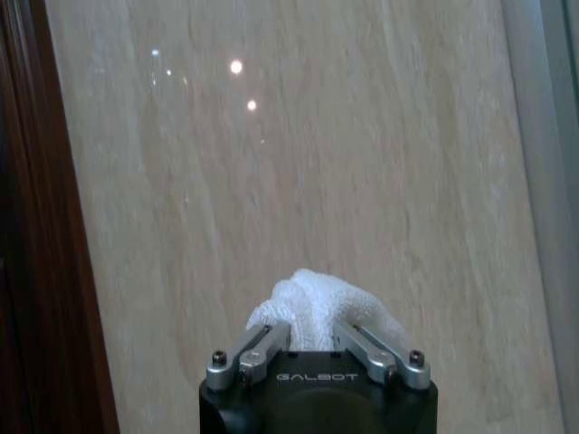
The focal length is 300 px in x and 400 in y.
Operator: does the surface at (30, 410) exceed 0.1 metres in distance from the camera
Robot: yes
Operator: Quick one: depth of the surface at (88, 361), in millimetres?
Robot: Estimated at 292 millimetres.
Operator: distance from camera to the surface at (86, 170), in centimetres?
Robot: Roughly 30.2 centimetres from the viewpoint.
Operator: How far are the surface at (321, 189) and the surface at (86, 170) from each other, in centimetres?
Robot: approx 24.2 centimetres
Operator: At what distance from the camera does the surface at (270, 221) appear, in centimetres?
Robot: Roughly 30.1 centimetres from the viewpoint.
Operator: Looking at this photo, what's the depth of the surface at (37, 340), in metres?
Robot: Roughly 0.286 metres.
